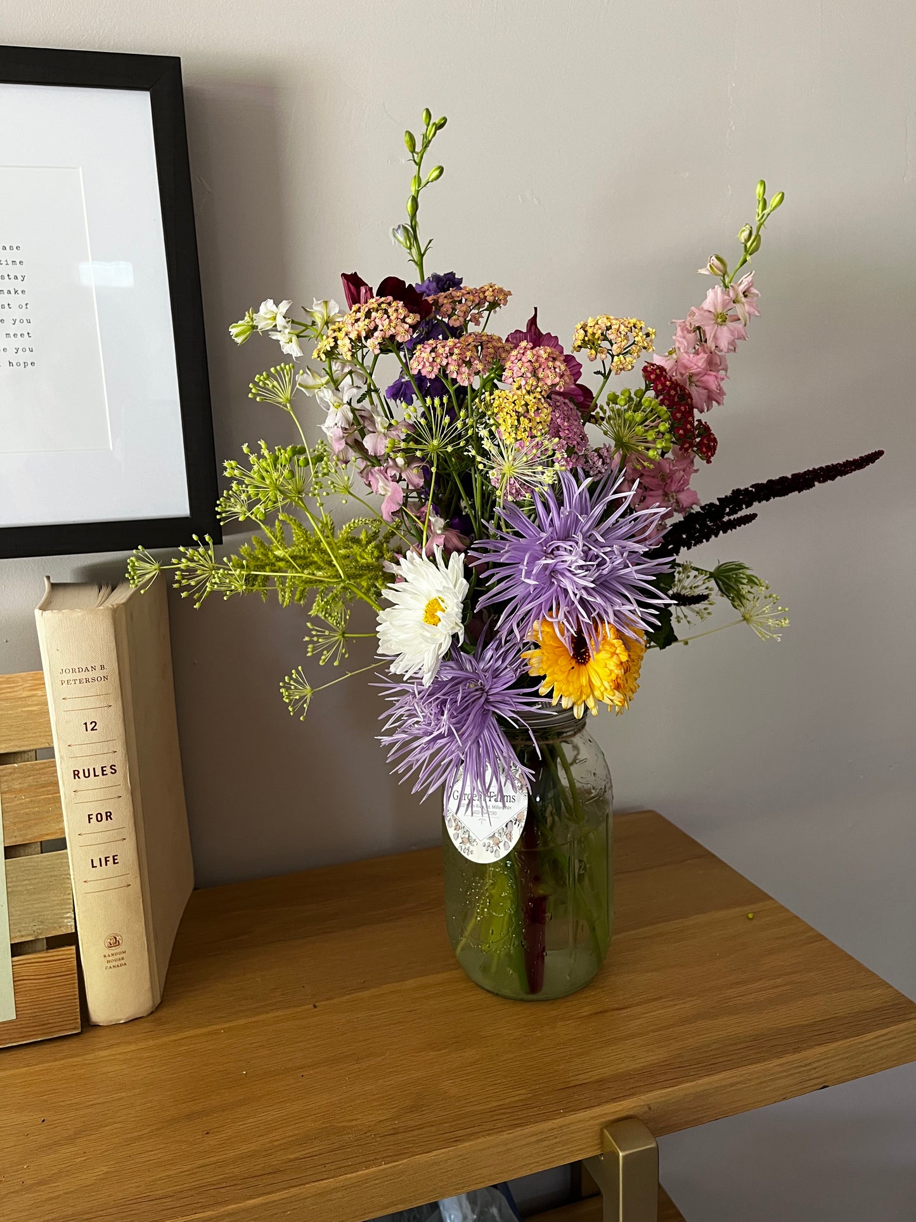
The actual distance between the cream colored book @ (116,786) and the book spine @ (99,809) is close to 16 millimeters.
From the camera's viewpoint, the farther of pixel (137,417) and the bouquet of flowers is pixel (137,417).
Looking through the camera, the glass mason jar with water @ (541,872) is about 686 millimeters away.
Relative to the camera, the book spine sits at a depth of 681 millimeters.
